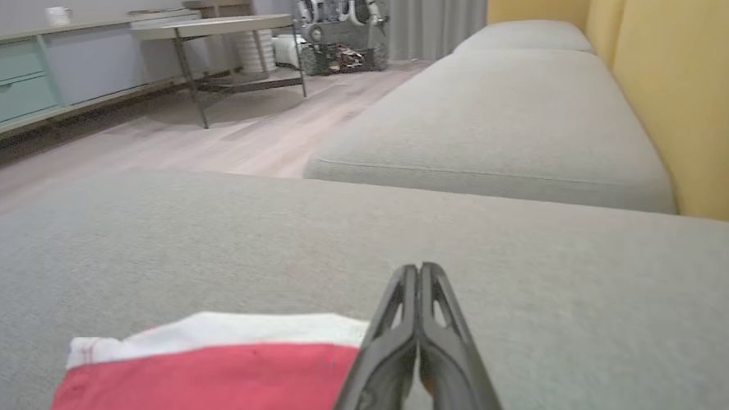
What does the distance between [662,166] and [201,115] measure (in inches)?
90.77

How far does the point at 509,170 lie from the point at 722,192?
251 mm

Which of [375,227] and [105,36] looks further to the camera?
[105,36]

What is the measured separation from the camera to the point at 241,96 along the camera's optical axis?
277.8 cm

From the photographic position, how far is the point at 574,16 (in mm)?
2354

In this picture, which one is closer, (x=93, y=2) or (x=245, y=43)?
(x=93, y=2)

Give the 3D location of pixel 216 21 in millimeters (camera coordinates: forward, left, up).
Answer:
(2080, 687, 857)

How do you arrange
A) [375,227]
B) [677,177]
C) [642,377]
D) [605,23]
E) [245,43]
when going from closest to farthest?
[642,377] → [375,227] → [677,177] → [605,23] → [245,43]

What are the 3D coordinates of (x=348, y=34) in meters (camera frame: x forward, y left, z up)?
(3.348, 0.110, 1.331)

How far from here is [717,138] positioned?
1.423 feet

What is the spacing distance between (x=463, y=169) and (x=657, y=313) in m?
0.365

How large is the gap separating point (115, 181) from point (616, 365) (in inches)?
22.47

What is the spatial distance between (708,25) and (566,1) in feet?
7.247

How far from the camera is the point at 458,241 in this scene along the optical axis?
306mm

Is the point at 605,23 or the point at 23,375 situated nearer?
the point at 23,375

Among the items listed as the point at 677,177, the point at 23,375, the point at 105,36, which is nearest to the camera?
the point at 23,375

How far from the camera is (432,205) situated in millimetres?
382

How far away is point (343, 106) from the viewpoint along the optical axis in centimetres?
236.1

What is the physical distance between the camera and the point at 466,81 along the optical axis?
0.905 m

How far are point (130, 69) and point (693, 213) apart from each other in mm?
2630

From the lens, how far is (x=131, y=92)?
94.21 inches

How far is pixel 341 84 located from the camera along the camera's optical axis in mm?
2939

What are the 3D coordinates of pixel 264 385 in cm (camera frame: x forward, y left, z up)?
(15.3, 3.8, -6.9)
